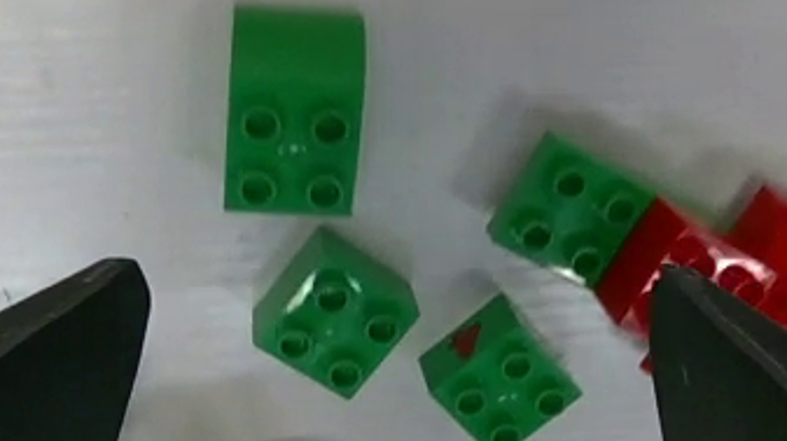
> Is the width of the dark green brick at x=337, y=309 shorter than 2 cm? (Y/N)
N
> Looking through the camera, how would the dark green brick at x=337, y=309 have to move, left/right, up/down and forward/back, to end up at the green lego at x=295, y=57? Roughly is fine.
1 cm left, 6 cm up and 2 cm back
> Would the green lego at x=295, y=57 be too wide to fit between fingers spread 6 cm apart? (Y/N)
N
